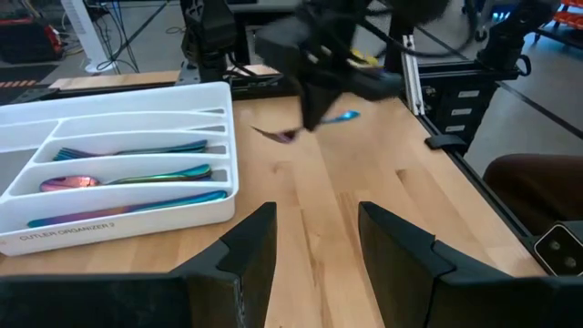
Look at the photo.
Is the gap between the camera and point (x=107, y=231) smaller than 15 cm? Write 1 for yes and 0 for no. 0
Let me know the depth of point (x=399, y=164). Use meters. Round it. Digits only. 0.43
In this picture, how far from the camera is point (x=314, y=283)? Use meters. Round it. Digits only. 0.29
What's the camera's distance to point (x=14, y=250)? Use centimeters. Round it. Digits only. 30
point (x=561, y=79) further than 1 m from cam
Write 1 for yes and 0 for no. 1
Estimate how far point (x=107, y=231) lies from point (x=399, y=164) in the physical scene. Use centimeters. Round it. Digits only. 38
